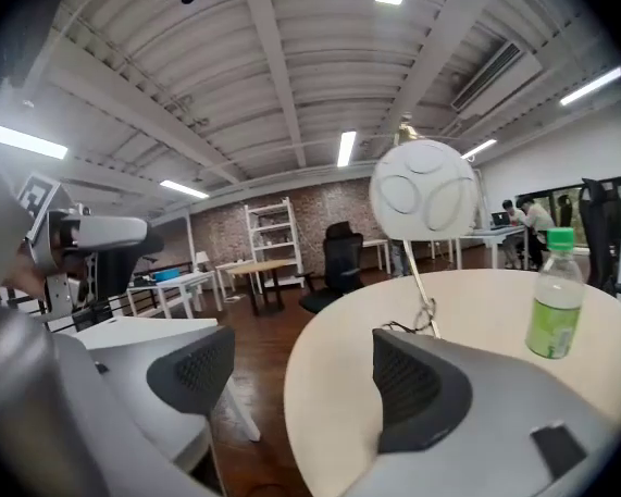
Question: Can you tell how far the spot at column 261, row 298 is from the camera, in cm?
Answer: 330.7 centimeters

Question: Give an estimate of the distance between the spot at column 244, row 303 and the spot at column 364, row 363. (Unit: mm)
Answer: 3241 millimeters

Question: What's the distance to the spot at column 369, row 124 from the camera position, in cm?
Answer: 265.7 centimeters

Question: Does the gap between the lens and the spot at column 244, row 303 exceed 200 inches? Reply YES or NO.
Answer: NO

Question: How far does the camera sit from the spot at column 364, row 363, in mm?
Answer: 317 millimeters

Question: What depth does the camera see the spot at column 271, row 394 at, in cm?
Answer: 98.7 centimeters

